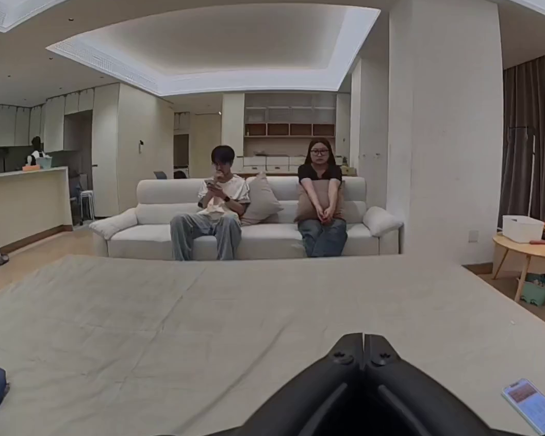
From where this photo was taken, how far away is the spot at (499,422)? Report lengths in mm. 308 millimetres or so.
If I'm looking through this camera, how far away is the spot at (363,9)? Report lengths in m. About 2.458 metres.
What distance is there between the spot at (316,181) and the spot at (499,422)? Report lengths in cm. approx 219.2 centimetres
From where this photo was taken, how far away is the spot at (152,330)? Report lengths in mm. Around 745 millimetres.
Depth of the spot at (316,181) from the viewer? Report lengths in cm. Roughly 239.8 centimetres from the viewpoint.
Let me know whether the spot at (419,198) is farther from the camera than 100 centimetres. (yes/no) Yes.
